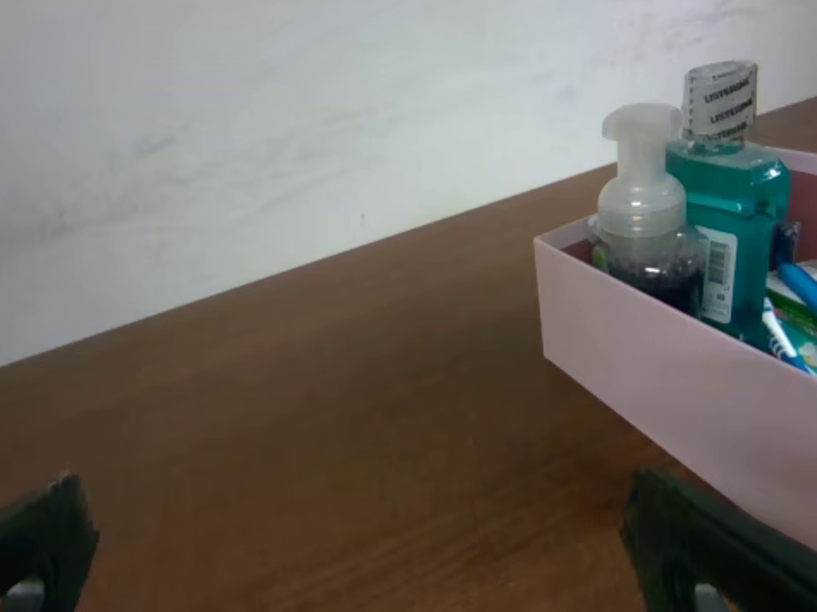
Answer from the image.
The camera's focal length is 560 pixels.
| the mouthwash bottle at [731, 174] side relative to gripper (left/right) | right |
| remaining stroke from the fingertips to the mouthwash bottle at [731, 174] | 208 mm |
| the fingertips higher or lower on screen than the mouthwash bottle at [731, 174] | lower |
